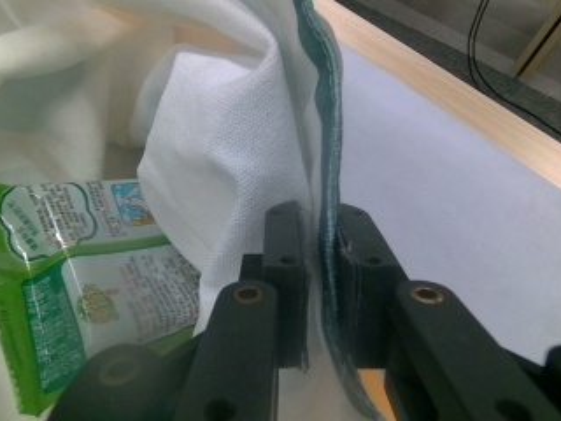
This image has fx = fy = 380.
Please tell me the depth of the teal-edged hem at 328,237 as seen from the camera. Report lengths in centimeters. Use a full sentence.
The camera sees the teal-edged hem at 328,237 at a depth of 9.1 cm.

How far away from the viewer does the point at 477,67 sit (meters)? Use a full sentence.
Relative to the camera, the point at 477,67 sits at a depth of 1.390 m.

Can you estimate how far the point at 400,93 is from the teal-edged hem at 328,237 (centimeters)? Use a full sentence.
The distance separating the teal-edged hem at 328,237 and the point at 400,93 is roughly 26.8 cm.

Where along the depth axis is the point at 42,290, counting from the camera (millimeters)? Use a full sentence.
The camera is separated from the point at 42,290 by 179 mm.

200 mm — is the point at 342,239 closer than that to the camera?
Yes.

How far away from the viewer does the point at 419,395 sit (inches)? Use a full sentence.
Looking through the camera, the point at 419,395 is about 2.5 in away.

